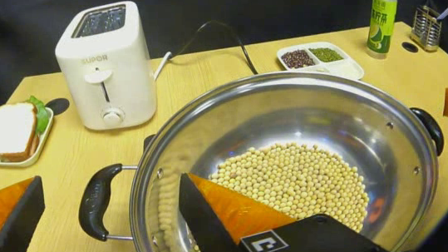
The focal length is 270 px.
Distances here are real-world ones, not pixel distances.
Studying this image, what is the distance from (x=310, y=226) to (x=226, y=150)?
0.178 meters

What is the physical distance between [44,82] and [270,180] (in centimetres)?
48.5

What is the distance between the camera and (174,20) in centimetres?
55.3

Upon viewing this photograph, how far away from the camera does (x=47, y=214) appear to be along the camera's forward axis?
24.9cm

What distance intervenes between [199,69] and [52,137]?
0.995 feet

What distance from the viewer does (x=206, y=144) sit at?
0.256 metres

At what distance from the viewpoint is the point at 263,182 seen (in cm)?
26.0

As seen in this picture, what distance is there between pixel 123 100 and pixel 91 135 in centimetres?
8.7

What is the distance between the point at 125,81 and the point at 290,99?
20.0cm

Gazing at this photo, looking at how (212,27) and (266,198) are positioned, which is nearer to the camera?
(266,198)

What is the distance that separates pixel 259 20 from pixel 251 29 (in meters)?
0.035

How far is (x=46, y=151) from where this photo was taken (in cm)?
31.9

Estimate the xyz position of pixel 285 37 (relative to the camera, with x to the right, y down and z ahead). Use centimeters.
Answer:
(18.3, -25.5, 68.5)

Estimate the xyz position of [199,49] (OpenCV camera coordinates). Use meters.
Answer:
(-0.054, -0.209, 0.623)

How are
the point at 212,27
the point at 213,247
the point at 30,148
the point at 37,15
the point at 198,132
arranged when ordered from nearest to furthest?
the point at 213,247
the point at 198,132
the point at 30,148
the point at 37,15
the point at 212,27

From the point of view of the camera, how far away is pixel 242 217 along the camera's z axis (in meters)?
0.117

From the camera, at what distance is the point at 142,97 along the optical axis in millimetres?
347

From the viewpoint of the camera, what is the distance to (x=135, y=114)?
360 millimetres

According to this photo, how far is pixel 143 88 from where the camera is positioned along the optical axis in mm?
340

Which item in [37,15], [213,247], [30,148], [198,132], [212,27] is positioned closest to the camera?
[213,247]

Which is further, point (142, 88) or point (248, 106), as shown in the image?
point (142, 88)

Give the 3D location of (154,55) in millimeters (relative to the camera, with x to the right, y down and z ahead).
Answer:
(-162, -192, 600)

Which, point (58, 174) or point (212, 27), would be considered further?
point (212, 27)
